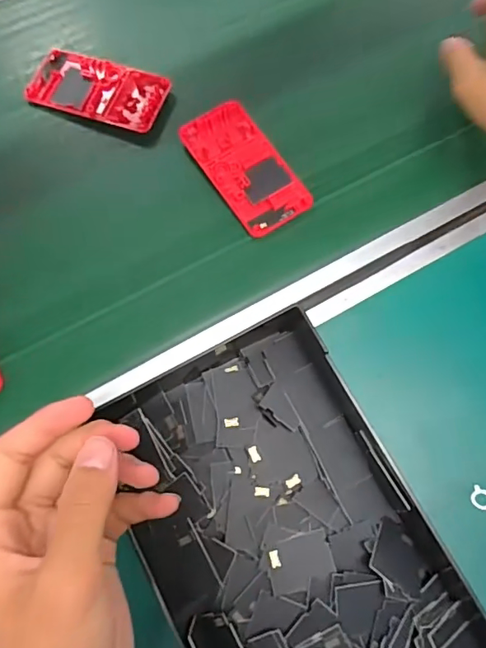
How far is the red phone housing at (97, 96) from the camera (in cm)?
45.3
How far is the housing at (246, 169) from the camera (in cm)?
42.9
